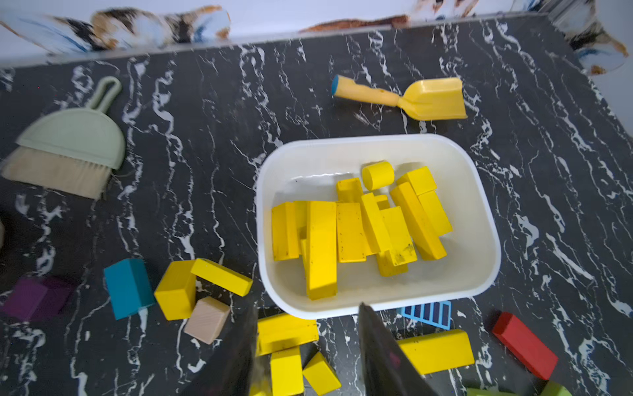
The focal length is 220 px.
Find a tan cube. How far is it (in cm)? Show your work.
Position in the image: (205, 323)
Opposite edges: (192, 312), (222, 327)
Size in the image = √((222 - 192)² + (327 - 312)²) = 34 px
Real size ≈ 3.3 cm
Distance from the camera = focal length × real size / size in the image = 220 × 3.3 / 34 = 21.4 cm
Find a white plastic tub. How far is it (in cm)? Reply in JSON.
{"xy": [302, 171], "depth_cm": 27.4}
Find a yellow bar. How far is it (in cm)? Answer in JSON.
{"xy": [436, 352], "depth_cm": 23.9}
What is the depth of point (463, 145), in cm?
33.0
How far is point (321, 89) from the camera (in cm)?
33.7
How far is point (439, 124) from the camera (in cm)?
33.8
